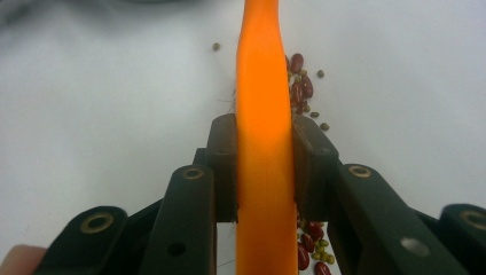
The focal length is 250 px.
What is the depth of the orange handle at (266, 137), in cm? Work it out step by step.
Physical size ≈ 1.8 cm
Edge pixels: (237, 137), (291, 137)
Size in pixels = 291 - 237 = 54 px
Distance from the camera = focal length × physical size / size in pixels = 250 × 1.8 / 54 = 8.3 cm
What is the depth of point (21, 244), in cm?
15.7
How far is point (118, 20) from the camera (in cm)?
20.4
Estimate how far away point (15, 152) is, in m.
0.175
